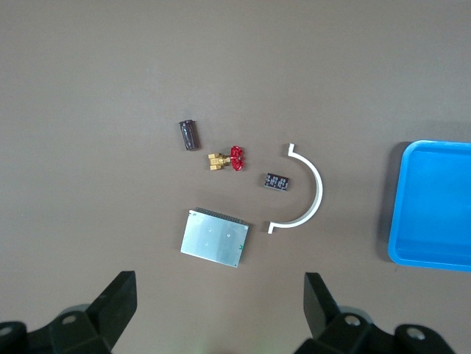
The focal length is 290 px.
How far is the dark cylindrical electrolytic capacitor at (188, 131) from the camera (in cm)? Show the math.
True size ≈ 6.4 cm
Edge pixels: (186, 120), (193, 150)
Size in pixels = √((193 − 186)² + (150 − 120)²) = 31 px
Distance = focal length × true size ÷ size in pixels = 290 × 6.4 ÷ 31 = 59.9 cm
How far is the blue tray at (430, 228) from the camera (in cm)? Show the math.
True size ≈ 26.3 cm
Edge pixels: (429, 267), (436, 140)
Size in pixels = √((436 − 429)² + (267 − 140)²) = 127 px
Distance = focal length × true size ÷ size in pixels = 290 × 26.3 ÷ 127 = 60.1 cm
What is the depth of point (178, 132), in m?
0.624
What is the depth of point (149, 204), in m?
0.652
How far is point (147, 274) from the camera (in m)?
0.677
